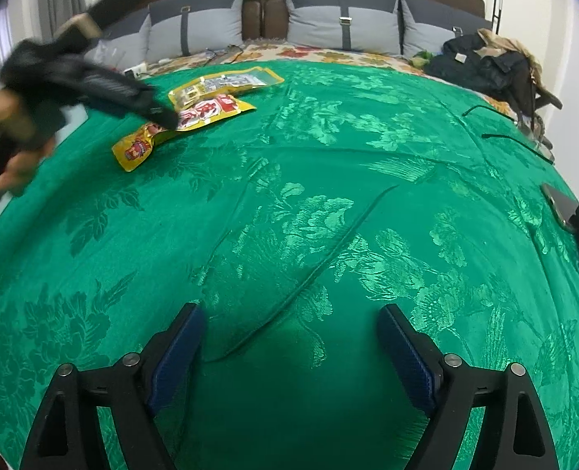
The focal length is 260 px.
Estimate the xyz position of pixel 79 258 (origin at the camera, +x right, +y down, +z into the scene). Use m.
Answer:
(-0.156, 0.017, 0.141)

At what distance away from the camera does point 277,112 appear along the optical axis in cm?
26.8

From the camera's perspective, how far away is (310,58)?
775mm

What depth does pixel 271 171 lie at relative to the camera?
0.19 meters

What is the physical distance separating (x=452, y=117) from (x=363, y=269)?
317 millimetres

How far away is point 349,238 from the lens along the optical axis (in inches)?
5.91

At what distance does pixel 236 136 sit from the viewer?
0.764ft

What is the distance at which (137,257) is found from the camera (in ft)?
0.47

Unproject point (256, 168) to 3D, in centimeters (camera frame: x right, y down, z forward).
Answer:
(-2.6, -5.3, 19.6)

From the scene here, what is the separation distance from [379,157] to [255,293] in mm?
159

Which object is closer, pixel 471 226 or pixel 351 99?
pixel 471 226

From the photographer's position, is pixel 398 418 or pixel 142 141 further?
pixel 142 141

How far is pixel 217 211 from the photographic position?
0.17 meters

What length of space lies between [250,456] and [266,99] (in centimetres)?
35.1

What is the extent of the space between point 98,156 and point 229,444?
31.8 centimetres

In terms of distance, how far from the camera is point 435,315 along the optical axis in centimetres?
11.6

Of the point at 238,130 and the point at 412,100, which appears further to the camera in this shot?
the point at 412,100

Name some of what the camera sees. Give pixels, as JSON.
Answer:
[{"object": "dark bag", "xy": [488, 68]}]
